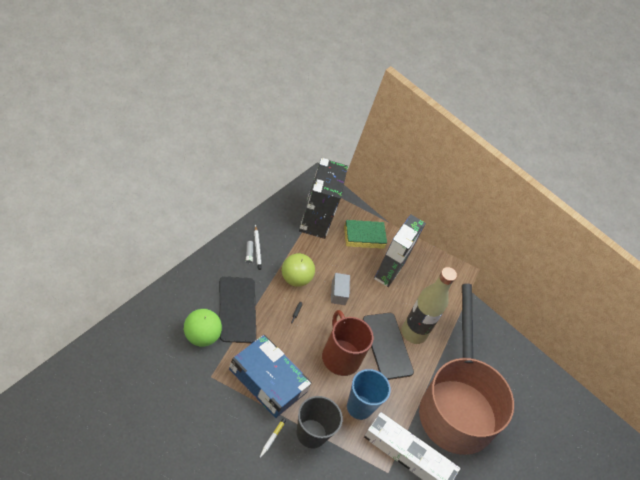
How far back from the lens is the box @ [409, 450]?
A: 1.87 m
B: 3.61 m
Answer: A
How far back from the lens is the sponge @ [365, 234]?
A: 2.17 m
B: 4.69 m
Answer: A
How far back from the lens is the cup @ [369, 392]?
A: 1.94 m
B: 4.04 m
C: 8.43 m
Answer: A
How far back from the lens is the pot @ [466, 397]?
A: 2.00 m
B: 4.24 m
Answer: A
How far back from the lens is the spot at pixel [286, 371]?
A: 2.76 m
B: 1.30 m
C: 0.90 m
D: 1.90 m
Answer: D
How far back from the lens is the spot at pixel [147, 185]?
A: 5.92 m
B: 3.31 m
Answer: B
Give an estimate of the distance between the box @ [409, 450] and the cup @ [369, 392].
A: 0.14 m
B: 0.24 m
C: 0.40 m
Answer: A
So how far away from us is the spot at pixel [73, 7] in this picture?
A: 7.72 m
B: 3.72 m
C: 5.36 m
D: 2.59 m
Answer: B
